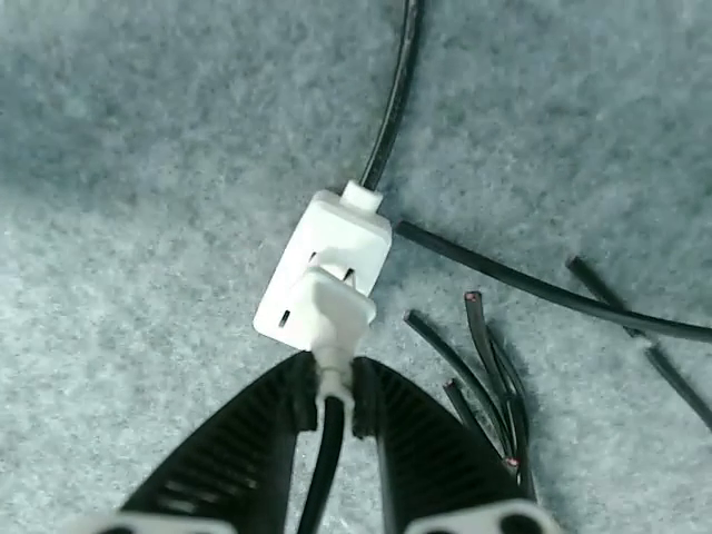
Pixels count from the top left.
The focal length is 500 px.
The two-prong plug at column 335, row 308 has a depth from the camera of 5 inches.
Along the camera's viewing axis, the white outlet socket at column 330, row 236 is 6 inches out.
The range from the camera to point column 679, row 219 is 7 inches.
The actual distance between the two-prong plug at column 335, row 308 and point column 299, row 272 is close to 1 inch.
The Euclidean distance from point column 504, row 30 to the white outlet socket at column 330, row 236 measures 3 inches.
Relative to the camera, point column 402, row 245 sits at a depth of 7 inches.
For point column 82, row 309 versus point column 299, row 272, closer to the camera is point column 299, row 272.
